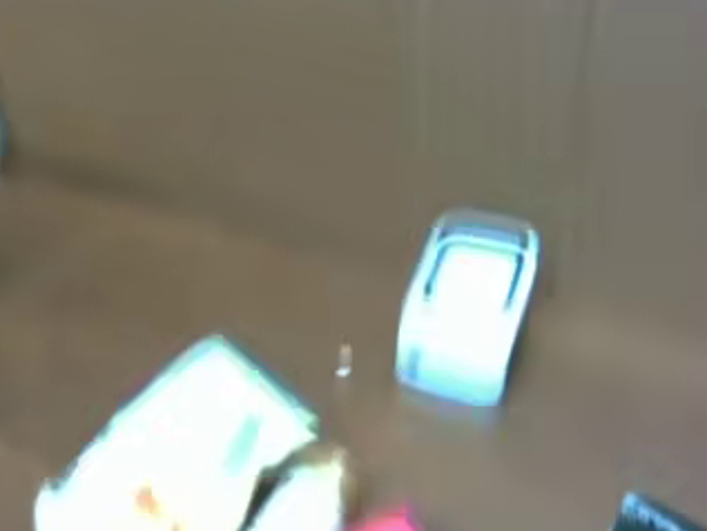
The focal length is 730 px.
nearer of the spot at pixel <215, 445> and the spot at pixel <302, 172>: the spot at pixel <215, 445>
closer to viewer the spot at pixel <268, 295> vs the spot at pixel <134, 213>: the spot at pixel <268, 295>
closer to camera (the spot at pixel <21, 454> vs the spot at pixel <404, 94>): the spot at pixel <21, 454>
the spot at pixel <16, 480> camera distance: 54cm
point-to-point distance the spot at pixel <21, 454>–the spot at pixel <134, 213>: 42cm
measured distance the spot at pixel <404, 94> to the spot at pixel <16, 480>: 48cm
